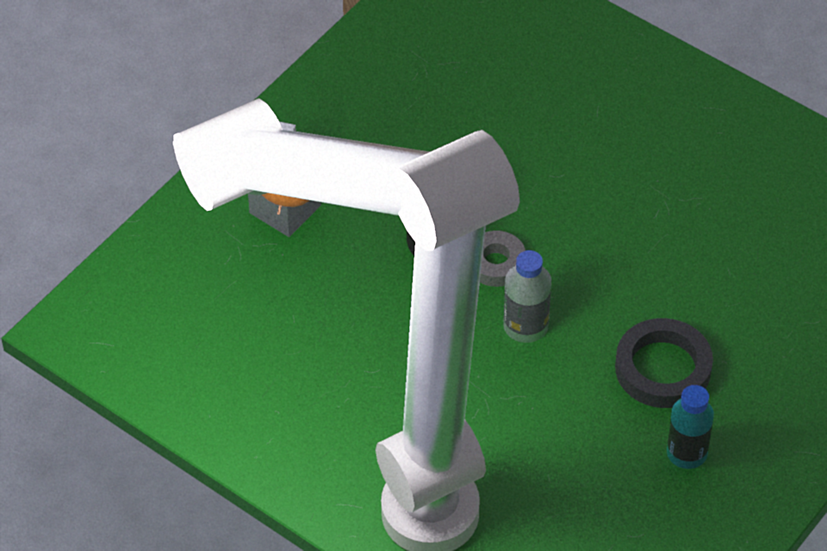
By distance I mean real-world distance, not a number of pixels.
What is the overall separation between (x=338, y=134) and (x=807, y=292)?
2.026ft

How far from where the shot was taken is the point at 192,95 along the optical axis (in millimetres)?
4530

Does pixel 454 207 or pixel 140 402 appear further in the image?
pixel 140 402

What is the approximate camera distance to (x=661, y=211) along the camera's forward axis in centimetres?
317.7

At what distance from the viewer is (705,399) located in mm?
2872

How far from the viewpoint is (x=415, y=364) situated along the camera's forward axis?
8.598 feet

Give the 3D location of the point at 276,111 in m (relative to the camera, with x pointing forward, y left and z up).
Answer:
(3.277, 0.172, 0.207)

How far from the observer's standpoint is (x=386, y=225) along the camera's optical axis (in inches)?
124.61

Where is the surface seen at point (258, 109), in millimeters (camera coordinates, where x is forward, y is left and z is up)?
(2565, 154, 164)

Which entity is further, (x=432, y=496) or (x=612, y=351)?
(x=612, y=351)

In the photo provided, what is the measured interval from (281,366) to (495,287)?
0.911ft

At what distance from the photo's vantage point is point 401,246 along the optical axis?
3.15 meters

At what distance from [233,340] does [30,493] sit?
107.6 centimetres

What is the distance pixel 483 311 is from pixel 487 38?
0.44 metres

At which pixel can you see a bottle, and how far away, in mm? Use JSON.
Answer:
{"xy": [690, 428], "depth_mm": 2886}

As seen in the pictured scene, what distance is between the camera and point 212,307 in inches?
121.63

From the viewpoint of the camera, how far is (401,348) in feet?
10.01

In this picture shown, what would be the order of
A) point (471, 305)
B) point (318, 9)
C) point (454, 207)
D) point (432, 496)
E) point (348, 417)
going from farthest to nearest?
point (318, 9), point (348, 417), point (432, 496), point (471, 305), point (454, 207)
